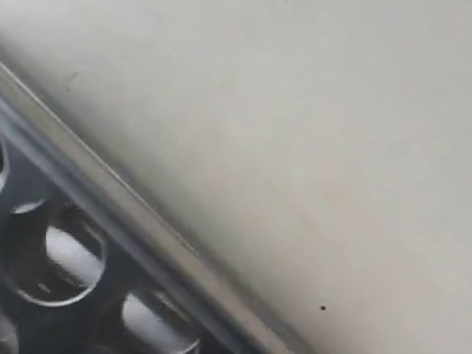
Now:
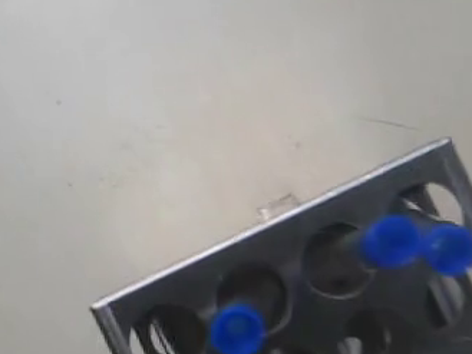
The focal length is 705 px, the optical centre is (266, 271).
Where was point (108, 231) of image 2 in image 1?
out of view
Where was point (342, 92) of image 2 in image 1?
out of view
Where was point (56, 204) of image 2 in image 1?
out of view
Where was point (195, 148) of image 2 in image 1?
out of view
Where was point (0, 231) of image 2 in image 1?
out of view
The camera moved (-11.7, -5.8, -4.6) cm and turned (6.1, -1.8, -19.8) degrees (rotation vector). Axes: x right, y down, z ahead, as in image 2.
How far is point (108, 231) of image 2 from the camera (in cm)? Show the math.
Same point in image 1: out of view, so can't triangulate
Estimated depth ≈ 27.7 cm
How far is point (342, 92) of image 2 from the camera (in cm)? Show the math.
Same point in image 1: out of view, so can't triangulate
Estimated depth ≈ 27.9 cm
